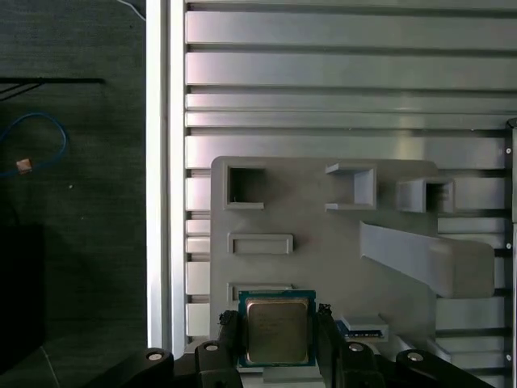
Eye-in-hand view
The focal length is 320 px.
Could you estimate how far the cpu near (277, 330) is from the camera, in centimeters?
Maybe 15.2 cm.
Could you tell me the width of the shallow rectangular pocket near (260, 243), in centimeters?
About 1.9 cm across.
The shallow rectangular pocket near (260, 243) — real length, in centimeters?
About 5.9 cm, I think.
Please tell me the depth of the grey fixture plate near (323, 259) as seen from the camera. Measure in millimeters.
It's 303 mm away.
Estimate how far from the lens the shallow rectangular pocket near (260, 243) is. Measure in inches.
Around 11.5 in.
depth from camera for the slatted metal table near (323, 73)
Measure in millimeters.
Estimated at 309 mm.
